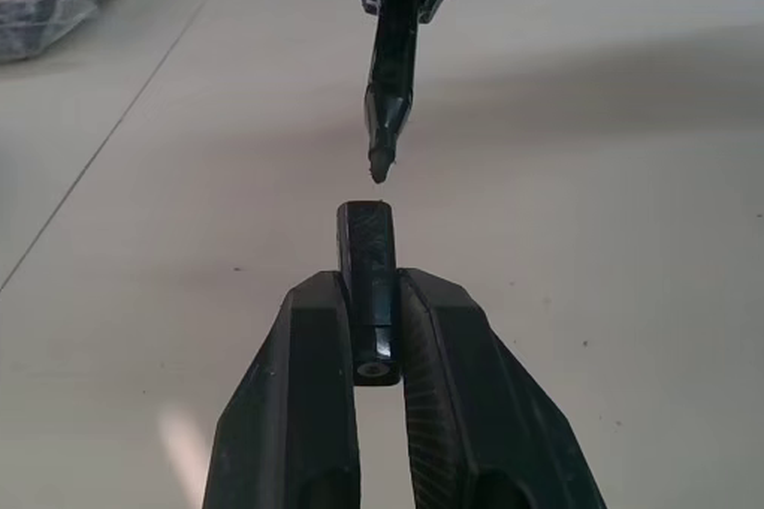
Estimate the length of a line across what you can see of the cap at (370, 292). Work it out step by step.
True size ≈ 3.1 cm
Edge pixels: (361, 201), (381, 386)
Size in pixels = √((381 − 361)² + (386 − 201)²) = 186 px
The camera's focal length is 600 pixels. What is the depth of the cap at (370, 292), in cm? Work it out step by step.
Depth = focal length × true size ÷ size in pixels = 600 × 3.1 ÷ 186 = 10.0 cm
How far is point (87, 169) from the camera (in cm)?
34.0
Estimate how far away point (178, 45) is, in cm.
44.5
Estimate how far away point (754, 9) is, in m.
0.329
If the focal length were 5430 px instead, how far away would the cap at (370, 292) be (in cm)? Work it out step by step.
Depth = focal length × true size ÷ size in pixels = 5430 × 3.1 ÷ 186 = 90.5 cm
